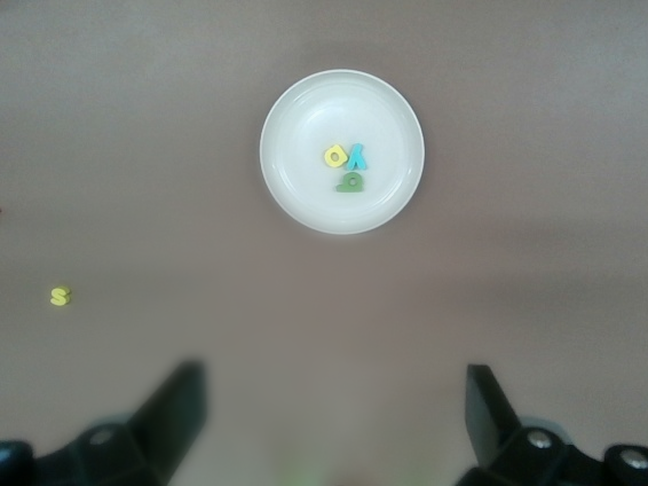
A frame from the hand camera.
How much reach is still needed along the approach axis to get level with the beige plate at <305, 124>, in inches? 15.6 inches
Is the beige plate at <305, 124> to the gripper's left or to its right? left
